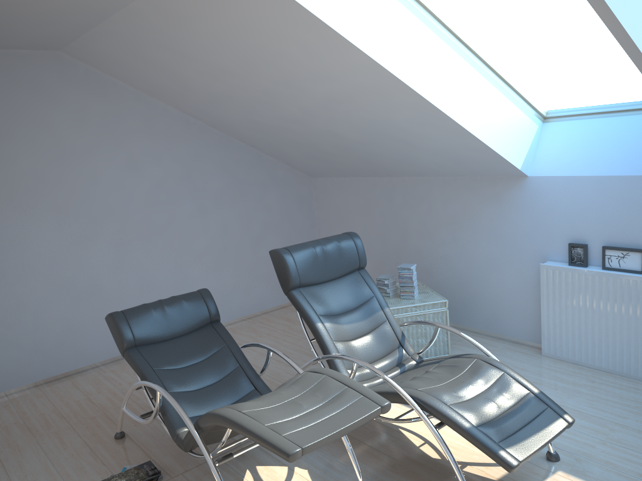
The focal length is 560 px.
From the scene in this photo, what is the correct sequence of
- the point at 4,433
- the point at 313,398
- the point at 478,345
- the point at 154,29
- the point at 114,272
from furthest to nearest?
1. the point at 114,272
2. the point at 4,433
3. the point at 154,29
4. the point at 478,345
5. the point at 313,398

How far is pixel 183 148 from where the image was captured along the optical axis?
5743 millimetres

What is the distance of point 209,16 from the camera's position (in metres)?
3.47

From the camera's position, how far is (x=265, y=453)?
3594 millimetres

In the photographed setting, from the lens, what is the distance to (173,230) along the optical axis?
18.9ft

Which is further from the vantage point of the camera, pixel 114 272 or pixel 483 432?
pixel 114 272

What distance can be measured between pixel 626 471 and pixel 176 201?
4481 millimetres

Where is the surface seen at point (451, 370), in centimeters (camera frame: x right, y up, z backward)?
(80, -79, -338)

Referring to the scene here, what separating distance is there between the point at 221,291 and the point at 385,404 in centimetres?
379

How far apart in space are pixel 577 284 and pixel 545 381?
80 centimetres

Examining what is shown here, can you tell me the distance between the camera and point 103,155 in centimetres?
524

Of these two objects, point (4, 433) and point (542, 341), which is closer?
point (4, 433)

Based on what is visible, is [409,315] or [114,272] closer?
[409,315]

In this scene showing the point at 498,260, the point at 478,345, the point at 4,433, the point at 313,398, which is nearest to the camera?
the point at 313,398

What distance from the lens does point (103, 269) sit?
5331 mm

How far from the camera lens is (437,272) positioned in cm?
557

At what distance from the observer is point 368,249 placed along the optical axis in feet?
20.6

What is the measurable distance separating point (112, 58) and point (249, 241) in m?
2.44

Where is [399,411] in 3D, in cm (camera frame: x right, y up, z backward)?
(56, -122, -398)

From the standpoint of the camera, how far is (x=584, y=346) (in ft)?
14.4

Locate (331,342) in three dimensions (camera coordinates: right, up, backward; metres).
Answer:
(0.07, -0.67, -3.63)

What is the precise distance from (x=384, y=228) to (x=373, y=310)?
2.19 m

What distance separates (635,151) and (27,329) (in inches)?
204
